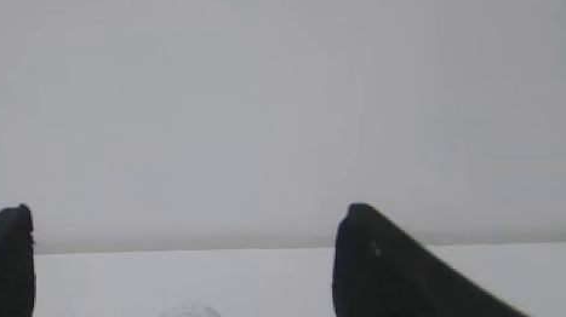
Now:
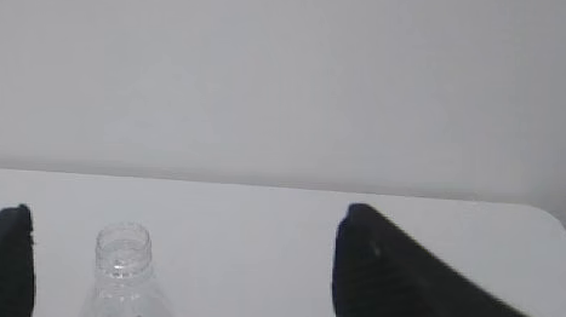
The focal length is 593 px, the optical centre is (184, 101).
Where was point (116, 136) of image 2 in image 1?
[184, 208]
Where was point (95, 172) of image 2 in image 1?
[165, 253]
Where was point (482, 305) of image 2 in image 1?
on the gripper
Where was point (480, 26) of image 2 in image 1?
out of view
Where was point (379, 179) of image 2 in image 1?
[506, 224]
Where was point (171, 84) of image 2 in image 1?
[236, 140]
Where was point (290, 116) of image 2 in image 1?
[381, 160]
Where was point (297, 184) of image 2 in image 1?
hidden
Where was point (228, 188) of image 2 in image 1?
[321, 254]
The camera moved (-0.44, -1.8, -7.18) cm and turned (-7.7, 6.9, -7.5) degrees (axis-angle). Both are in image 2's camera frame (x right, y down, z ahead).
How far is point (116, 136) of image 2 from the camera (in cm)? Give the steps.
Match in image 1: (184, 208)
Lens distortion: small
Without the rotation = (184, 208) rotated by (7.7, -6.9, 7.5) degrees = (104, 122)
Parallax in y = 122 − 136 = -14 px
Pixels from centre = 122 − 101 = 21 px
Depth = (focal length × move down − pixels from centre × move ahead) / parallax = (593 × (-1.8) − 21 × (-7.18)) / (-14) = (-1067.4 − (-150.78)) / (-14) = -916.62 / (-14) = 65.5 cm
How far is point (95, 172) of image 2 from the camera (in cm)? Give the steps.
Match in image 1: (165, 253)
Lens distortion: small
Without the rotation = (165, 253) rotated by (7.7, -6.9, 7.5) degrees = (80, 164)
Parallax in x = 80 − 95 = -15 px
Pixels from centre = 80 − 184 = -104 px
Depth = (focal length × move right − pixels from centre × move ahead) / parallax = (593 × (-0.44) − (-104) × (-7.18)) / (-15) = (-260.92 − 746.72) / (-15) = -1007.64 / (-15) = 67.2 cm
